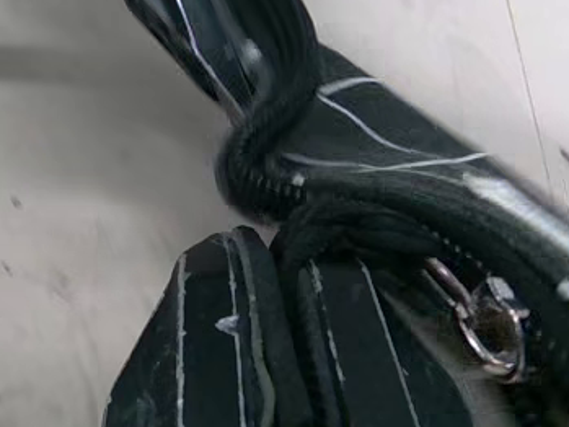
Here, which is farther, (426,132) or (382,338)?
(426,132)

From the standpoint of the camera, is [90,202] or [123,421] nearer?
[123,421]

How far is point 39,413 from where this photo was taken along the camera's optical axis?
139mm

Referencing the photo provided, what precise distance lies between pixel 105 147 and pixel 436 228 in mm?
113

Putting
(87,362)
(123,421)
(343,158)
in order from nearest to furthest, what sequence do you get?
(123,421) < (343,158) < (87,362)

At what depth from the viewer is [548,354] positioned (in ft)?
0.240

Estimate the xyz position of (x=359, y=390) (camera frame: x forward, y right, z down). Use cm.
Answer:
(6.3, 0.7, 1.7)

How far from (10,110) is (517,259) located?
13.3cm

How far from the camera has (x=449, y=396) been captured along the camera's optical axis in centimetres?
6.6

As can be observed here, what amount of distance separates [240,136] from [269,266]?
28 mm

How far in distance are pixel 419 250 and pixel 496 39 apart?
0.225 meters

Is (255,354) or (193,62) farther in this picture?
(193,62)

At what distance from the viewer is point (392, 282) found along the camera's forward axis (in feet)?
0.267

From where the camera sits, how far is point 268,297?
0.072 m

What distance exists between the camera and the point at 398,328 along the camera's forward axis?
0.231 ft

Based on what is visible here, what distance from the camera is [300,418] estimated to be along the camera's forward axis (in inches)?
2.47

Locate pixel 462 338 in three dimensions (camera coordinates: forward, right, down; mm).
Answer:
(77, 20, 14)

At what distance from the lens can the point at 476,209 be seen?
0.253 ft

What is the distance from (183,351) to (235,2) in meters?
0.075

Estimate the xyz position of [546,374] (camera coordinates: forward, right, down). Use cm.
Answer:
(7.3, 2.7, 1.7)

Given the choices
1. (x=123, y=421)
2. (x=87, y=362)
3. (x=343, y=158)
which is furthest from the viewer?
(x=87, y=362)

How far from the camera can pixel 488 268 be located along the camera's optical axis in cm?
7.7

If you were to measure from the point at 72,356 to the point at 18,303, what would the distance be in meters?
0.018
